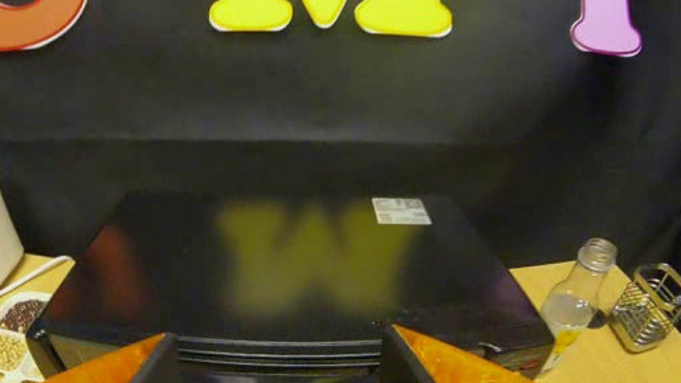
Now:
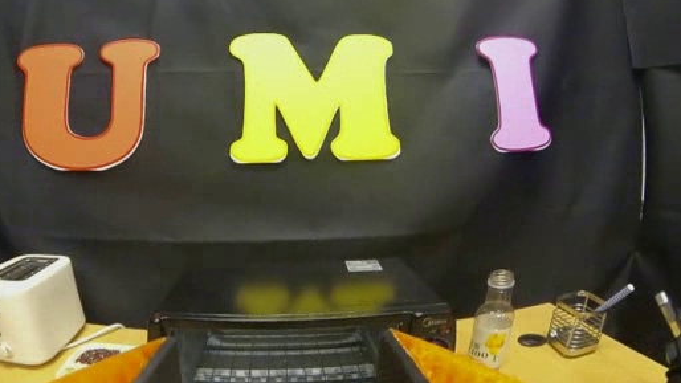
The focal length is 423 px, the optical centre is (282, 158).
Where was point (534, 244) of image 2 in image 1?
[598, 175]
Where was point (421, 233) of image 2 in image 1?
[469, 145]
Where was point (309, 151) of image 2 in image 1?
[323, 17]
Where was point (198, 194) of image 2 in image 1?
[166, 74]
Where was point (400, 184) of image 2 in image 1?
[447, 75]
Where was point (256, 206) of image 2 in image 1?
[246, 91]
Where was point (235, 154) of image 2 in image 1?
[217, 18]
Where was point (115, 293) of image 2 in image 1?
[60, 211]
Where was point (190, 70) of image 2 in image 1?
out of view
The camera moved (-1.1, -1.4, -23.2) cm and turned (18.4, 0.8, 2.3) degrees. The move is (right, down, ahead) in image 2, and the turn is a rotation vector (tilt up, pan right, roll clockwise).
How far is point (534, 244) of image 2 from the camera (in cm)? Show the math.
In image 1: (598, 175)
Lens distortion: too large to triangulate
Estimated depth ≈ 77.9 cm
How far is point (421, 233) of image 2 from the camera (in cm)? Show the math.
In image 1: (469, 145)
Lens distortion: too large to triangulate
Estimated depth ≈ 79.2 cm
